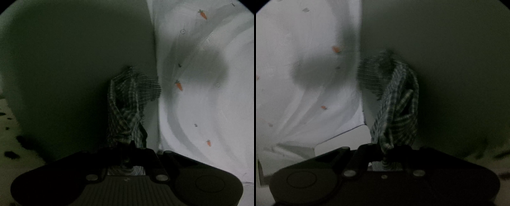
Question: What's the camera's distance to the spot at pixel (x=129, y=191)?
Answer: 4.8 cm

Question: What's the camera's distance to the spot at pixel (x=87, y=190)?
Answer: 4.7 cm

Question: What's the camera's distance to the spot at pixel (x=56, y=45)?
Answer: 20.6 cm

Question: What's the camera's distance to the spot at pixel (x=188, y=103)?
Answer: 67.5 cm

Question: What's the camera's distance to the spot at pixel (x=37, y=125)?
Answer: 20.9 cm

Question: What's the camera's distance to the spot at pixel (x=172, y=111)?
Answer: 75.8 cm

Question: Would the spot at pixel (x=35, y=83) be more than 40 cm from the camera in this shot? (yes/no)
Answer: no

